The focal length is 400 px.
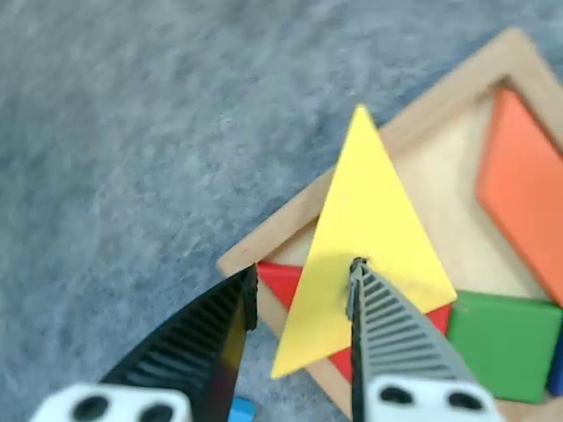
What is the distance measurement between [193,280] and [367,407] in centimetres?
9.7

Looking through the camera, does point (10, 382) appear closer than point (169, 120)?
No

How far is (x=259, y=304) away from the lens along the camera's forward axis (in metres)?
0.14

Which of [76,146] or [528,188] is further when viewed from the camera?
[76,146]

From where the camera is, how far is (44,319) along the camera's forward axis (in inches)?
6.51

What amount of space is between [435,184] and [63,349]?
16.2 cm

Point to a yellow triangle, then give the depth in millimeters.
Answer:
(369,228), 126 millimeters

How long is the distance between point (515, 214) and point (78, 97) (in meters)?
0.15

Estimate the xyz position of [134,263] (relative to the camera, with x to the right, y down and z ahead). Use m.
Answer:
(-0.057, 0.020, 0.155)

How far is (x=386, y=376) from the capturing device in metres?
0.08

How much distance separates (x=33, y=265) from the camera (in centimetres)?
16.1

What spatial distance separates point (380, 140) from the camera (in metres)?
0.13

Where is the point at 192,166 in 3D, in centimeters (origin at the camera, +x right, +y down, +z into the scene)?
(-3.2, -1.7, 14.5)

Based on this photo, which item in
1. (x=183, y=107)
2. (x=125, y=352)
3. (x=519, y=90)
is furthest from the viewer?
(x=125, y=352)

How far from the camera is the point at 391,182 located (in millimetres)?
124

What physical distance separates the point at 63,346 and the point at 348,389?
0.12m

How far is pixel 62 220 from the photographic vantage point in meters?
0.15

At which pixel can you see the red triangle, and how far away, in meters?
(281, 279), 0.140 meters

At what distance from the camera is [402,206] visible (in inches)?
4.92
